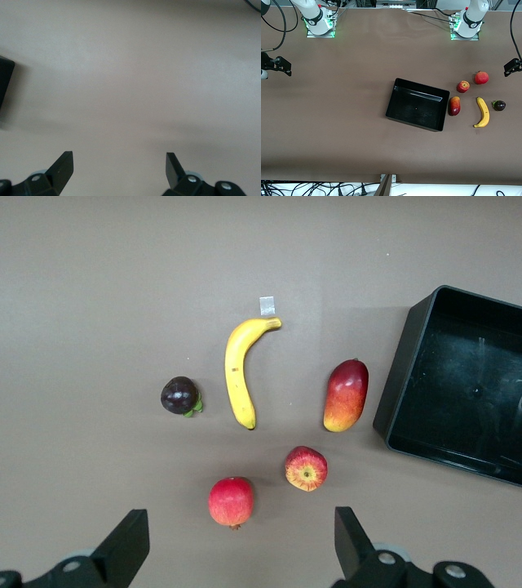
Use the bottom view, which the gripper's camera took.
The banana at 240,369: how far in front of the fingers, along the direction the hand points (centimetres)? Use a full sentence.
The remaining forward travel before the fingers are even with the banana at 240,369 is 35.3 centimetres.
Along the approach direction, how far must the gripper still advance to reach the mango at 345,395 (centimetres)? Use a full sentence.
The mango at 345,395 lies ahead of the gripper tips, along the gripper axis, by 32.8 centimetres.
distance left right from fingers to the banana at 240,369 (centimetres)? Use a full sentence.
The TCP must translate sideways to align with the banana at 240,369, by 2.7 centimetres left.
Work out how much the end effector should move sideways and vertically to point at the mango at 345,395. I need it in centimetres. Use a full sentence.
The end effector points straight at the mango at 345,395 after shifting 13.6 centimetres right and 3.3 centimetres up.
